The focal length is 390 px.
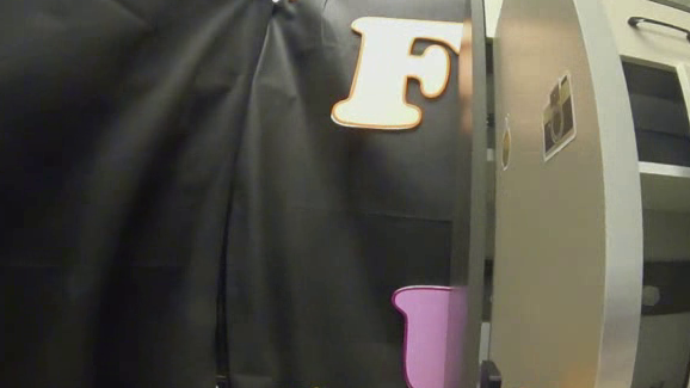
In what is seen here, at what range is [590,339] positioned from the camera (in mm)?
100

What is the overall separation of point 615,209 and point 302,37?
2.681 ft

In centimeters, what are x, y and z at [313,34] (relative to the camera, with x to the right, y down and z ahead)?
(-8.5, -40.4, 78.6)

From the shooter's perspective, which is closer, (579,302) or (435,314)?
(579,302)

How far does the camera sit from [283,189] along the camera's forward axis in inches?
26.98

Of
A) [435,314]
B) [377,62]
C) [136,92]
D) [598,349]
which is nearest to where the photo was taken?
[598,349]

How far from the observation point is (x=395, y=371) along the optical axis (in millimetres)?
646

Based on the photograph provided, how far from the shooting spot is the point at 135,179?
435mm

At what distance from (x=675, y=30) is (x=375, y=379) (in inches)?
33.01

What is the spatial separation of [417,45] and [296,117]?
30.0cm

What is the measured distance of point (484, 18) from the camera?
0.39 meters

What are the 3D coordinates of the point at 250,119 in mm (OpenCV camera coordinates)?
(-177, -154, 677)

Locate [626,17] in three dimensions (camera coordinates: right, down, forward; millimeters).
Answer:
(348, -281, 350)

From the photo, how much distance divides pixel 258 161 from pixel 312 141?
0.379ft

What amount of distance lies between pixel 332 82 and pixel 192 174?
0.36 meters

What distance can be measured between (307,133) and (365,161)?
130 millimetres

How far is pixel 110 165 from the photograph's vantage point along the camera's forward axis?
392mm

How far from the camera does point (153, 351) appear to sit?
0.44 m

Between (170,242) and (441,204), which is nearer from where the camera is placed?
(170,242)

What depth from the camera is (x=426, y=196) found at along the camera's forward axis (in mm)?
679

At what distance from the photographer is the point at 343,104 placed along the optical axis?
2.389 ft

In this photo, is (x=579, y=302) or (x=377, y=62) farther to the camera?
(x=377, y=62)

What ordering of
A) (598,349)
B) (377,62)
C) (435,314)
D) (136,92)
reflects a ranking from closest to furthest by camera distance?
1. (598,349)
2. (136,92)
3. (435,314)
4. (377,62)
